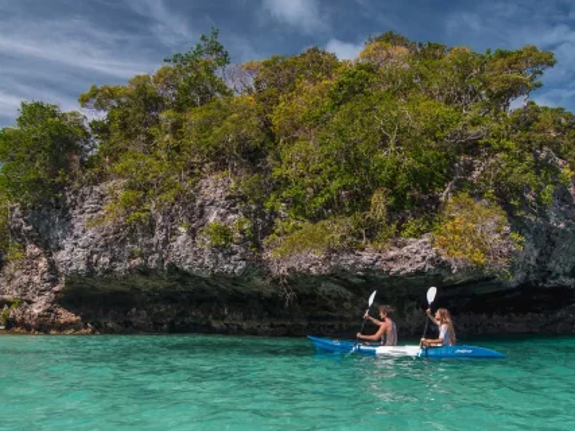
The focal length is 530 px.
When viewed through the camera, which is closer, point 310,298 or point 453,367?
point 453,367

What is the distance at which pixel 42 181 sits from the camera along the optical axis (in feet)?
75.7

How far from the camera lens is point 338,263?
17.3 meters

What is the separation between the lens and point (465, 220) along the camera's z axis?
16.2 metres

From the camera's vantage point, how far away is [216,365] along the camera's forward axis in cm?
1203

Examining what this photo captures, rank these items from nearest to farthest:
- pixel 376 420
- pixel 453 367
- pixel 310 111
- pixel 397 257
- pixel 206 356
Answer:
1. pixel 376 420
2. pixel 453 367
3. pixel 206 356
4. pixel 397 257
5. pixel 310 111

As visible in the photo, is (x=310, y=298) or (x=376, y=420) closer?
(x=376, y=420)

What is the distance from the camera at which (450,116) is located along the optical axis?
1818cm

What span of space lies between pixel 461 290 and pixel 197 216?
34.0 feet

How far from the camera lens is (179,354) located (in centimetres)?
1442

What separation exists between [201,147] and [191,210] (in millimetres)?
2580

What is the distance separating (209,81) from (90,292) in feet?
35.5

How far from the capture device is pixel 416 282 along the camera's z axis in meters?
18.0

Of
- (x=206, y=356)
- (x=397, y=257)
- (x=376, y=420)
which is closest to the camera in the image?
(x=376, y=420)

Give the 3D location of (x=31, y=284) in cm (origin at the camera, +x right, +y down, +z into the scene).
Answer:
(-1154, 314, 2489)

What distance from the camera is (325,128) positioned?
61.5 ft

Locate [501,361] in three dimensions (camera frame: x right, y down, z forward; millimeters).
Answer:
(5181, 3534, 12556)

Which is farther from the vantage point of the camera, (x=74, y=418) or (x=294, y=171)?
(x=294, y=171)

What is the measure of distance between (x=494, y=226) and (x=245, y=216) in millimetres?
8613

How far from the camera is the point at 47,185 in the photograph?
23.0 metres

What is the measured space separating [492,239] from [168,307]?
49.0 feet

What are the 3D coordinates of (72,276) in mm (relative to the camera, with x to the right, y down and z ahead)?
(-8774, 2504, 22371)

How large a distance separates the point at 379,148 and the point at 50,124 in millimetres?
13947
